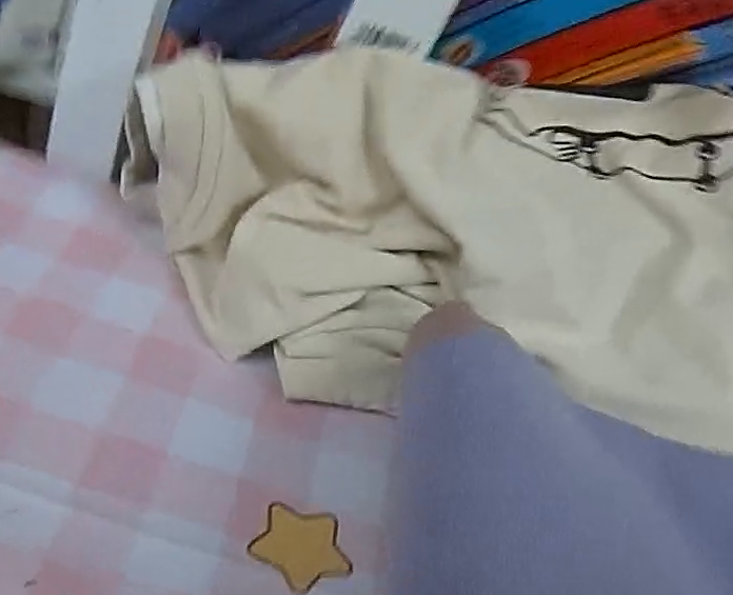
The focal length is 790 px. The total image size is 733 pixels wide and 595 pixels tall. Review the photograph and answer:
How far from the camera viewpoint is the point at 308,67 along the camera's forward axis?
12.42 inches

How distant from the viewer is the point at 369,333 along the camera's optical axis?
317 millimetres

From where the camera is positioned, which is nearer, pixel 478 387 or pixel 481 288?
pixel 478 387

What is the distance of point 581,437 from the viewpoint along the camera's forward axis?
27.6cm

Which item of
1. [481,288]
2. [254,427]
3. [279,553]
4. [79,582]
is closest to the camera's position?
[79,582]

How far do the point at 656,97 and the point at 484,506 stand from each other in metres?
0.248

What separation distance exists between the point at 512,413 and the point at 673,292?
0.399 feet

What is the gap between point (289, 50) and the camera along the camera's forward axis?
399 mm

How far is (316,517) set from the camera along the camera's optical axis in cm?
26.4

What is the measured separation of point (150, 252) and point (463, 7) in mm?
194

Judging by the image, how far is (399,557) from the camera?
0.683ft

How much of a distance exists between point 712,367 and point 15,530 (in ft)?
0.945

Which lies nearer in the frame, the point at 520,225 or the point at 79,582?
the point at 79,582

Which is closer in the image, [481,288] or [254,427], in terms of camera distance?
[254,427]

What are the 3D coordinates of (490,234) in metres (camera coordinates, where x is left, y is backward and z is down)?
(-0.050, -0.322, -0.026)

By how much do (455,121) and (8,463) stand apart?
215mm

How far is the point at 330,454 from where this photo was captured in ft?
0.948

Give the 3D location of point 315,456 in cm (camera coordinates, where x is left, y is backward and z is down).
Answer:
(1.9, -28.6, 5.8)

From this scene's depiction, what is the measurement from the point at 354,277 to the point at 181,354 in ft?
0.243

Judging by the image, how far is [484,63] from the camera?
0.400 meters

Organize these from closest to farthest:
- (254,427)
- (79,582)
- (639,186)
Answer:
(79,582) < (254,427) < (639,186)

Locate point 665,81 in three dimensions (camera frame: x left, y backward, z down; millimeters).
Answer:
(-148, -382, -119)

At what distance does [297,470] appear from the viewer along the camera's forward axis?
27.8 centimetres
